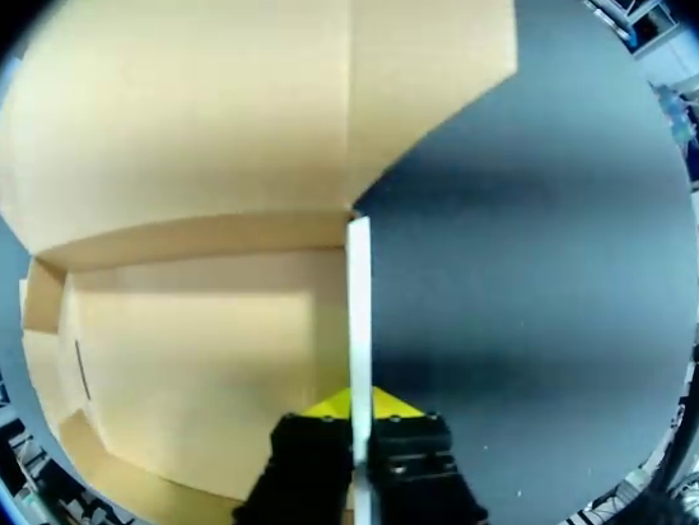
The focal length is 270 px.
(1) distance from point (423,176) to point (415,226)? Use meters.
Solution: 0.023
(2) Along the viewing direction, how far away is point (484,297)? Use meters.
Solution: 0.106
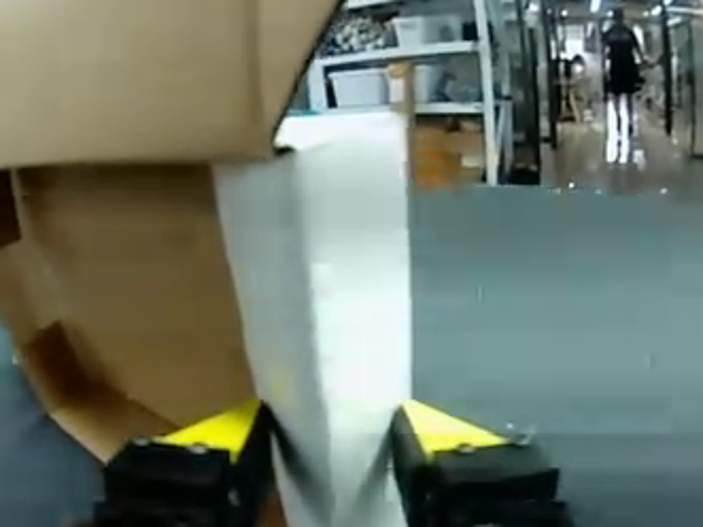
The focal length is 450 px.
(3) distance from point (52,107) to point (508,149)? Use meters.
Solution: 2.848
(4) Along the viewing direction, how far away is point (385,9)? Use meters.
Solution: 2.523
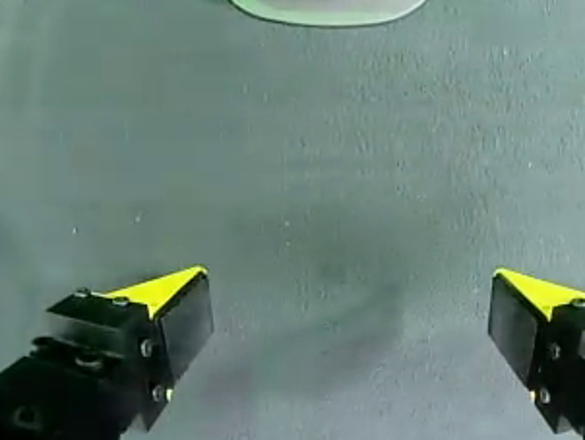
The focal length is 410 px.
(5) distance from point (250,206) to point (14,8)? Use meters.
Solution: 0.136
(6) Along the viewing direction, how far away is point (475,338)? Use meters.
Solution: 0.138
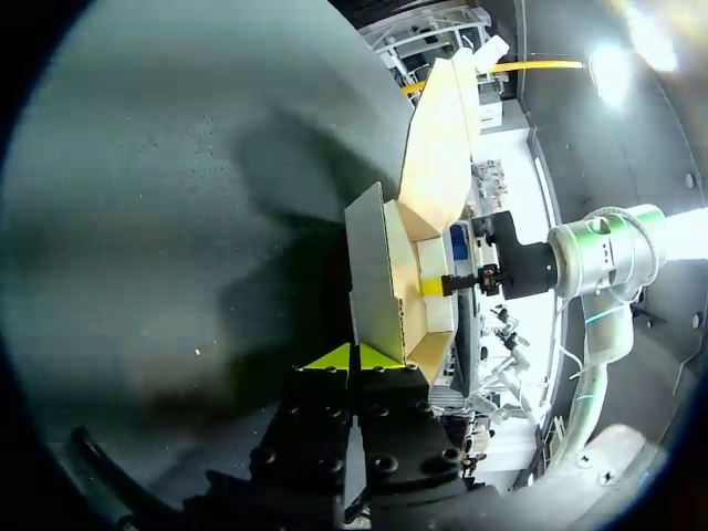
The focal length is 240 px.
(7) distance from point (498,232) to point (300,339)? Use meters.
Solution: 0.254
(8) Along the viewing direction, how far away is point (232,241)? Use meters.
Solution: 0.090
